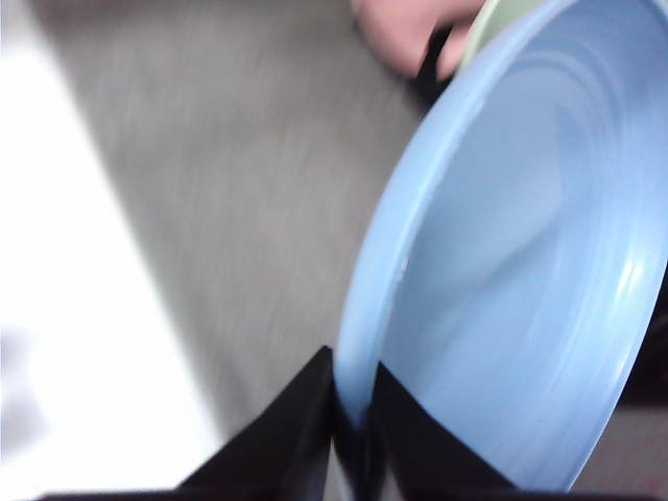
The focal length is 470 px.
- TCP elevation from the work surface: 20.6 centimeters.
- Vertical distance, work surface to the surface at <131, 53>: 0.0 centimeters.
